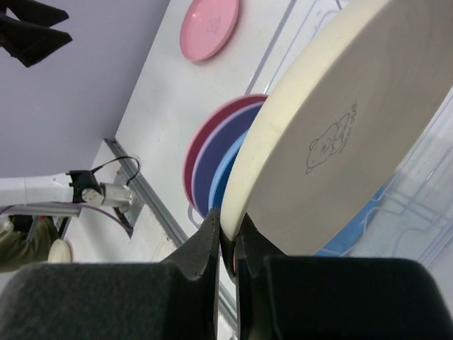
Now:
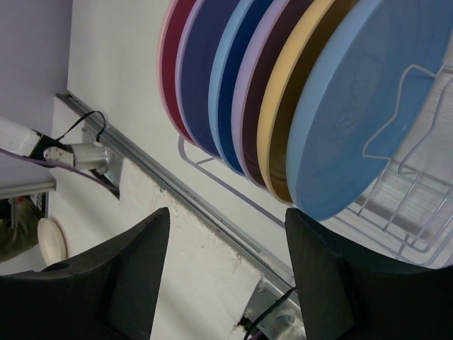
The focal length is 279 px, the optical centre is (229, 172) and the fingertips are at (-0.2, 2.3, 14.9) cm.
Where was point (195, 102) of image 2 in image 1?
[203, 189]
